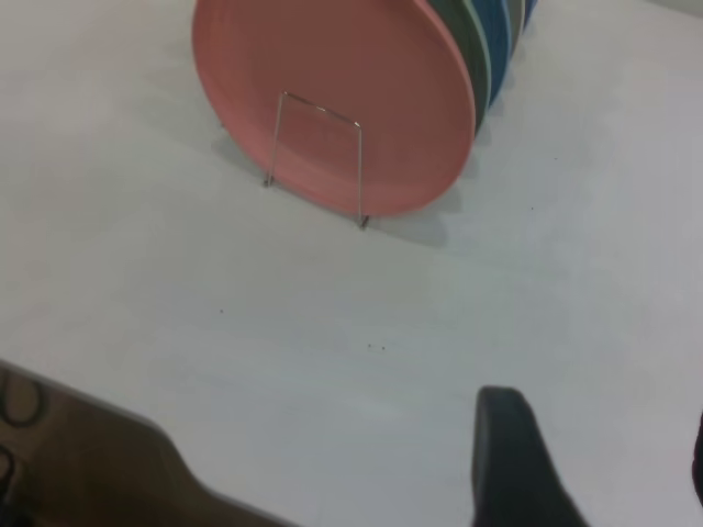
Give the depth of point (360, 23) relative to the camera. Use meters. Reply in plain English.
Point (360, 23) is at a depth of 0.419m.
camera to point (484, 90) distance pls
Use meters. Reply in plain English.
In this image, the depth of point (484, 90) is roughly 0.419m.
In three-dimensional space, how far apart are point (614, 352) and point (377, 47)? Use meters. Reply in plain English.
Going straight from point (614, 352) to point (377, 47) covers 0.266m.
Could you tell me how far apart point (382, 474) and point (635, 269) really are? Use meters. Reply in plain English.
The distance of point (382, 474) from point (635, 269) is about 0.253m.
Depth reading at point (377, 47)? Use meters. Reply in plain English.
The z-distance from the camera to point (377, 47) is 0.425m.
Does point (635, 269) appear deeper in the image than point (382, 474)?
yep
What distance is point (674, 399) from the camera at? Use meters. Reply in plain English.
The camera is separated from point (674, 399) by 0.460m.
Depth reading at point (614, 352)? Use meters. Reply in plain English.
Along the camera's viewing axis, point (614, 352) is 0.474m out.
